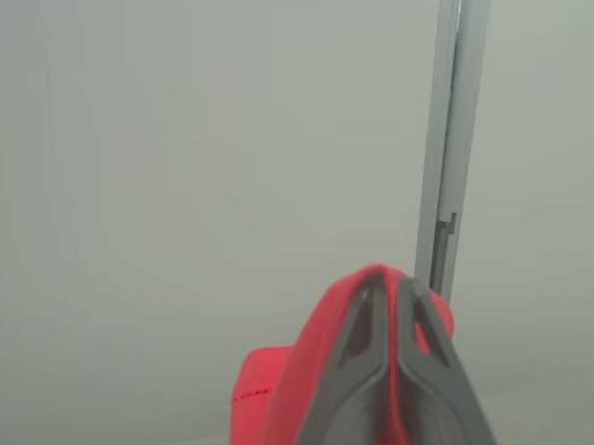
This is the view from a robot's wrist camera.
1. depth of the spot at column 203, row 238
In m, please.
Approx. 0.656 metres
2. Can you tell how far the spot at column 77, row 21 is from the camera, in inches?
Approx. 22.6 inches
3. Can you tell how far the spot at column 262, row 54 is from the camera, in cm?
Approx. 61.2 centimetres
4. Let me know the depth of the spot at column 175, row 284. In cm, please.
Approx. 66.4 centimetres
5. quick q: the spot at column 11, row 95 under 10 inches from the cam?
No
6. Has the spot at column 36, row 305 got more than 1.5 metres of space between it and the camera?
No
